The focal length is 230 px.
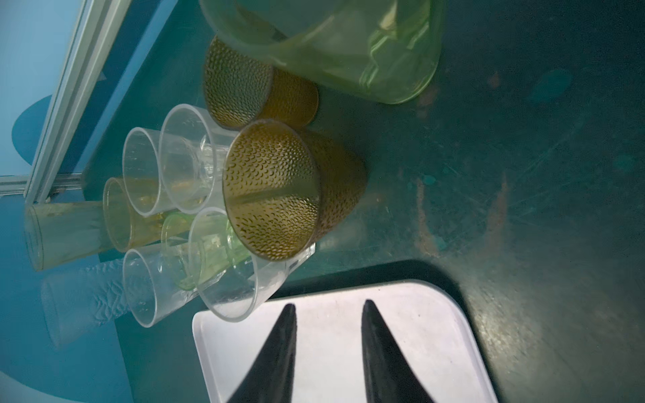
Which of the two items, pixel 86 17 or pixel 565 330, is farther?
pixel 86 17

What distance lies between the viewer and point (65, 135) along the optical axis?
421 millimetres

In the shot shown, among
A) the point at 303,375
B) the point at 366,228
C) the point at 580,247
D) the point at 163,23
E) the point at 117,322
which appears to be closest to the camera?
the point at 580,247

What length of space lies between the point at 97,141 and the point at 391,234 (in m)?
0.691

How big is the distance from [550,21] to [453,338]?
0.206 m

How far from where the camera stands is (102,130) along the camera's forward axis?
50.3cm

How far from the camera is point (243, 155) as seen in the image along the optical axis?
14.4cm

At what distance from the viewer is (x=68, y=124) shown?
40.3 cm

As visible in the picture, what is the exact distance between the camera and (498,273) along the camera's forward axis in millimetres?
156

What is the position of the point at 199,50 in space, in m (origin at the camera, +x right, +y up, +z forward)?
(-0.171, 0.172, 0.309)

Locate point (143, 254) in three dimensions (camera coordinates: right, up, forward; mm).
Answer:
(-196, -70, 244)

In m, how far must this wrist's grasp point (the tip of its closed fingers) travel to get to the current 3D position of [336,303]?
0.142

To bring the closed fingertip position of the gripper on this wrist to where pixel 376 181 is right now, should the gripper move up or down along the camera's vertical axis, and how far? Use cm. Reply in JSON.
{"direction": "up", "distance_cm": 5.4}

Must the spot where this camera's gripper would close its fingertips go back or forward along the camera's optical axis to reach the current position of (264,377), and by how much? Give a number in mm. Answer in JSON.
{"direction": "back", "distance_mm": 35}

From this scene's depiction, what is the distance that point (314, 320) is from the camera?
0.783ft

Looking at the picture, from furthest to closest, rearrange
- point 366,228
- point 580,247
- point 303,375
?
point 303,375 → point 366,228 → point 580,247

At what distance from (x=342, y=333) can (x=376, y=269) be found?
0.249ft

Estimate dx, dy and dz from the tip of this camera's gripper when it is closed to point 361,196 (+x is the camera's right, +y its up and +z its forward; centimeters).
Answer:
(3.4, 4.1, 10.4)

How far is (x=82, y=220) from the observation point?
1.036ft

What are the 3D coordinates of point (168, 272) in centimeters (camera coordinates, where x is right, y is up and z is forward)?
(-16.7, -8.8, 24.2)

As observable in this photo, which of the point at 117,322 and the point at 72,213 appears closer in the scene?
the point at 72,213

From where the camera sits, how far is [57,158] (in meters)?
0.467

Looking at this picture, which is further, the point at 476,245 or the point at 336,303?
the point at 336,303

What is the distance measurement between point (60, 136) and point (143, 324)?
1.352 feet

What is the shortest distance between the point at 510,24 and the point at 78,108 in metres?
0.581

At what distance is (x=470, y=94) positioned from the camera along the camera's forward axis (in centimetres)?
15.6

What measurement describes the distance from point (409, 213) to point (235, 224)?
0.131 meters
